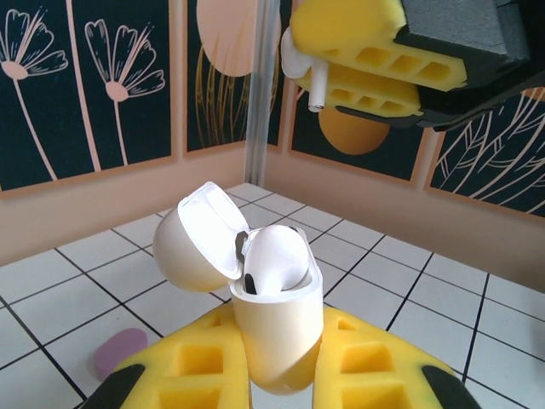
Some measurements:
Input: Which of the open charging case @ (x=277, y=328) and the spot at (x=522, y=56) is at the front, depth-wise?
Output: The open charging case @ (x=277, y=328).
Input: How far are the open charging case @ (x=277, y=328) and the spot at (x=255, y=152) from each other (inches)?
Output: 34.5in.
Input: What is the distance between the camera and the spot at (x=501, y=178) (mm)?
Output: 633mm.
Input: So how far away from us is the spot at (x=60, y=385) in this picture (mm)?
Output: 342mm.
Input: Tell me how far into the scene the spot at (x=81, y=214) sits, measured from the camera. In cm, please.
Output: 59.2cm.
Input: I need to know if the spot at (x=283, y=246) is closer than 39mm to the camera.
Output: No.
